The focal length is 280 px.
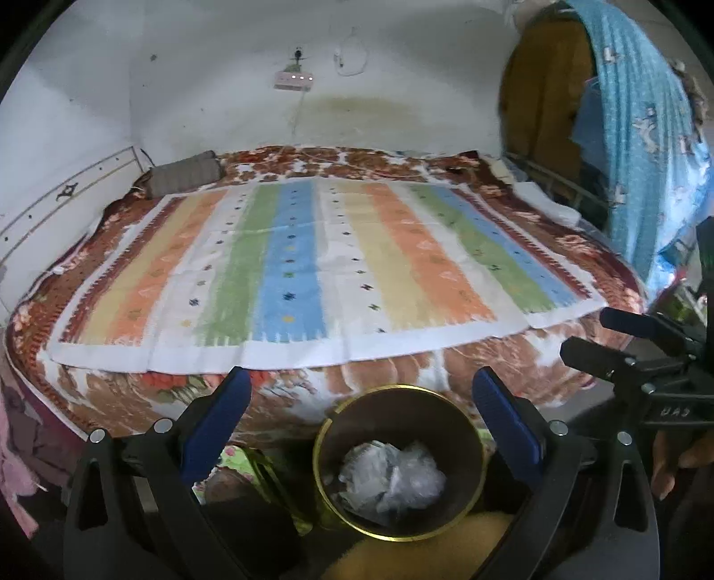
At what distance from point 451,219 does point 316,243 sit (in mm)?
462

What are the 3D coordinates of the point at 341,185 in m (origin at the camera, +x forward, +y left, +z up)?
(1.005, 0.077, 0.424)

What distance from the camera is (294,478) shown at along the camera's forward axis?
67.1cm

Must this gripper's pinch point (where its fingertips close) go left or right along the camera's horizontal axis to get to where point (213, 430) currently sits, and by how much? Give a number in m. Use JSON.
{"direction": "left", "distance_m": 0.049}

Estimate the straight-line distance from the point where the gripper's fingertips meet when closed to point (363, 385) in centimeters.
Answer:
29.5

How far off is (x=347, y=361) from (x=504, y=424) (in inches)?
12.91

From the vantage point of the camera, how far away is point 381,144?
1296mm

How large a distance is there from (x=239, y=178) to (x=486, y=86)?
4.609 ft

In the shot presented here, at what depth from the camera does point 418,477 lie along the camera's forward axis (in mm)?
407

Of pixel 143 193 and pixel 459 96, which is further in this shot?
pixel 459 96

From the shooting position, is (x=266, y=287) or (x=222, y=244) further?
(x=222, y=244)

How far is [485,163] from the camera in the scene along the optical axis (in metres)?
1.273

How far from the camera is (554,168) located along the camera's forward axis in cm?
98.0

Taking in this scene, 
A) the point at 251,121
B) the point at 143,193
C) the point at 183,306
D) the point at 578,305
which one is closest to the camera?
the point at 183,306

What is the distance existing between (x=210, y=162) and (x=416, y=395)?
51.07 inches

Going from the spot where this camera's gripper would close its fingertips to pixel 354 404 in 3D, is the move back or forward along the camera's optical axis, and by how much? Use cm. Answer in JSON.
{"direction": "forward", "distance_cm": 26.6}

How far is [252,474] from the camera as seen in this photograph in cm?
48.4

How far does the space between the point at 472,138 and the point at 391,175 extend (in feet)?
2.071

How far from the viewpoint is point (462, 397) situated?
46.0 centimetres

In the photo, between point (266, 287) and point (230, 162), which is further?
point (230, 162)

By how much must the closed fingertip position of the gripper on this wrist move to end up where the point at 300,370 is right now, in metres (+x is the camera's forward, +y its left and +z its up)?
(0.251, 0.087, -0.076)

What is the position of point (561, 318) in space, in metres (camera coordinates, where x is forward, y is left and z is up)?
(0.487, -0.441, -0.053)

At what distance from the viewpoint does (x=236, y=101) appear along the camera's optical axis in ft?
3.365

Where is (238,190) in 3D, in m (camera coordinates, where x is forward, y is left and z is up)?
(0.952, 0.486, 0.414)

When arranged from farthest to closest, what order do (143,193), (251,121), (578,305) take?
(251,121) → (143,193) → (578,305)

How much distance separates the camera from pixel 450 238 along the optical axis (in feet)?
2.372

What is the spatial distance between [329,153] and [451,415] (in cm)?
126.0
